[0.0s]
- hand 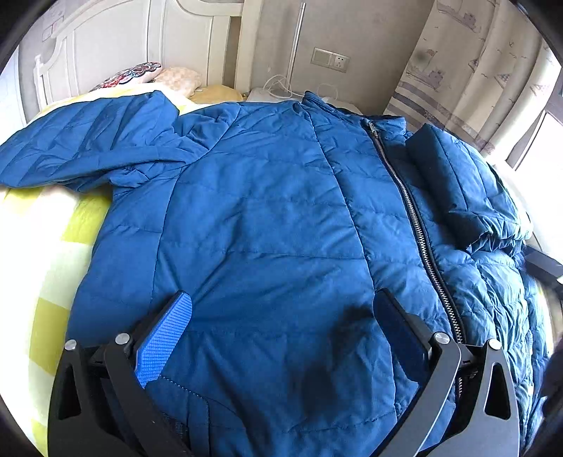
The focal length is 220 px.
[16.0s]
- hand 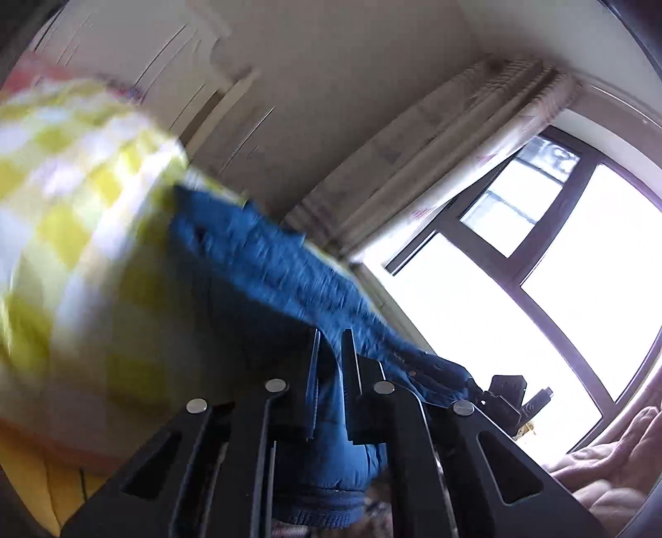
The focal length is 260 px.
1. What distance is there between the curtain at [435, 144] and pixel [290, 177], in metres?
0.848
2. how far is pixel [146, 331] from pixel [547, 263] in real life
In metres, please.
1.595
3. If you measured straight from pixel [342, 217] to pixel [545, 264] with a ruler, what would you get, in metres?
1.174
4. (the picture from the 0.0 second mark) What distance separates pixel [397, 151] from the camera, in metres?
0.254
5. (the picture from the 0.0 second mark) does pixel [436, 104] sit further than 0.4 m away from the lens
Yes.
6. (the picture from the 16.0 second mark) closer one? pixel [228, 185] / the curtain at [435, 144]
curtain at [435, 144]
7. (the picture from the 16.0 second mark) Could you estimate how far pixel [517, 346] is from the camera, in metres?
1.021
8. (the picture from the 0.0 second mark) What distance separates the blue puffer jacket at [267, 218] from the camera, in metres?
0.146
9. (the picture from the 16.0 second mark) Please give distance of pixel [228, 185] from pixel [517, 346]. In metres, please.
1.788
